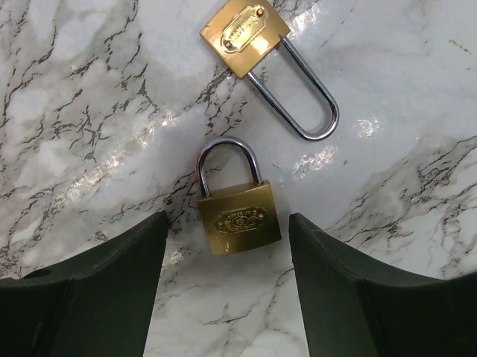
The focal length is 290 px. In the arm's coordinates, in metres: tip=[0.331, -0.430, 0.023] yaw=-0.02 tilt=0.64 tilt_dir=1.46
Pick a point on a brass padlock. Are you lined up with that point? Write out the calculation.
Brass padlock: at (237, 213)
Where the gripper would land if lowered vertically: (228, 218)
Gap right in the picture ≈ 0.004 m
Gap up in the picture ≈ 0.005 m
Picture right, in the arm's axes = (cos(yaw), sin(yaw)) = (cos(-0.02), sin(-0.02)) = (1.000, -0.020)
Picture up, in the arm's axes = (-sin(yaw), cos(yaw)) = (0.020, 1.000)
Move = gap right * picture right + gap up * picture up = 0.004 * (1.000, -0.020) + 0.005 * (0.020, 1.000) = (0.004, 0.005) m
Target = tip + move = (0.331, -0.430) + (0.004, 0.005) = (0.335, -0.425) m
Length of the move = sqrt(0.004^2 + 0.005^2) = 0.006 m
Lined up (within 0.02 m)? 0.006 < 0.02, so yes
